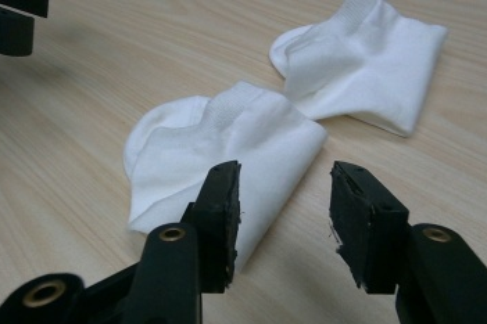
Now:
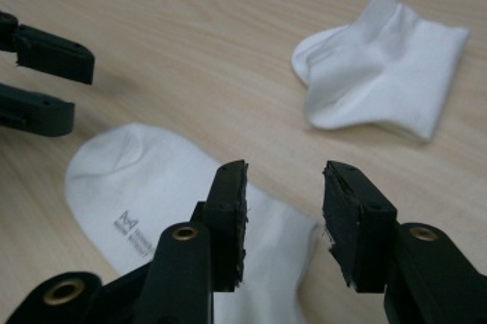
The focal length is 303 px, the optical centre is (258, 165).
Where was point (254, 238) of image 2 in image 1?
hidden
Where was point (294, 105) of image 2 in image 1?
hidden
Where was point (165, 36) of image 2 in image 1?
[138, 27]
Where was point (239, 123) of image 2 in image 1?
hidden
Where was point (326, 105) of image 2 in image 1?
[305, 96]
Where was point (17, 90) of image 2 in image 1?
moved
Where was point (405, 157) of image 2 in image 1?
[387, 150]
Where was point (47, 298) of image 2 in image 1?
on the gripper
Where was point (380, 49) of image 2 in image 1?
[361, 41]
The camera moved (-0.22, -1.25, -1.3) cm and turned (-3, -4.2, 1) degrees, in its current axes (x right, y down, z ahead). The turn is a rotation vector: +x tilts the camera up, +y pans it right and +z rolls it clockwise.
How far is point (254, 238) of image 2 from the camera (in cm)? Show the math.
Same point in image 1: hidden, so can't triangulate
Depth by eye ≈ 15.1 cm
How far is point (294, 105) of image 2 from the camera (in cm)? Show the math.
Same point in image 1: hidden, so can't triangulate
Depth by eye ≈ 19.4 cm
